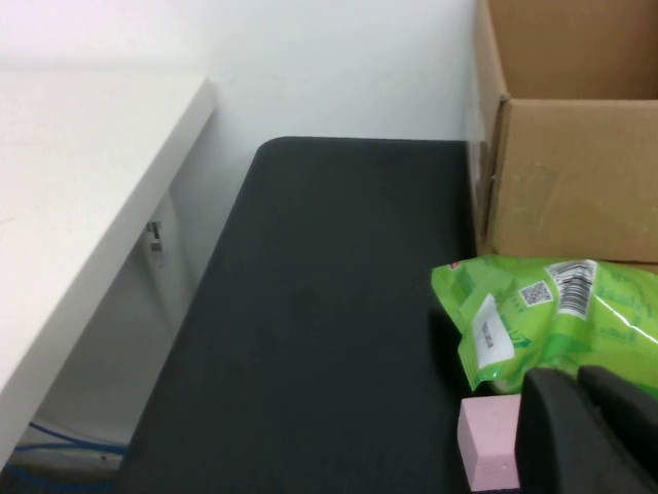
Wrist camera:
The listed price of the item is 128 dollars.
I'd like the distance from the camera to the spot at x=146, y=205. (in centimetres) Format: JSON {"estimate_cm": 45.5}
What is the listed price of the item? The listed price of the item is 128 dollars.
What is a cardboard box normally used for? Storing or transporting goods.
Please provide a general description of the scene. A dark, flat surface stands against a pale wall, next to a white tabletop on the left. On its right side are a cardboard box, a green plastic package and a pink block, with part of a dark gripper visible in the lower right corner. Blue cables can be seen near the floor at the lower left.
Okay, the spot at x=302, y=325 versus the pink block seen at x=492, y=442: which one's closer to the camera? Format: JSON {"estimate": "pink block seen at x=492, y=442"}
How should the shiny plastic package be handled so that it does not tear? Grip it gently, avoiding sharp edges.
